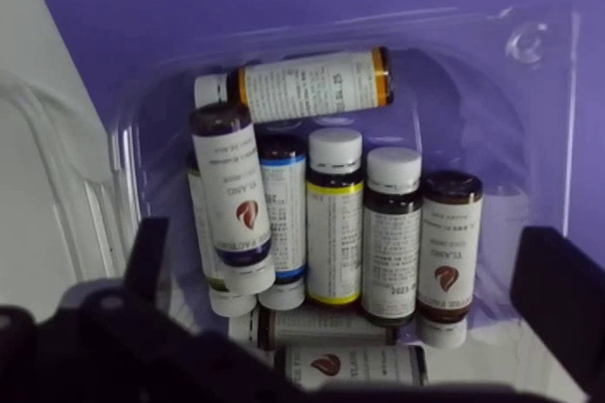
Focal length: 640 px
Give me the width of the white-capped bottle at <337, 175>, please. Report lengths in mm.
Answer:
Roughly 22 mm.
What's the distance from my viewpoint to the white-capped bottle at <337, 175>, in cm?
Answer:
It's about 26.0 cm away.
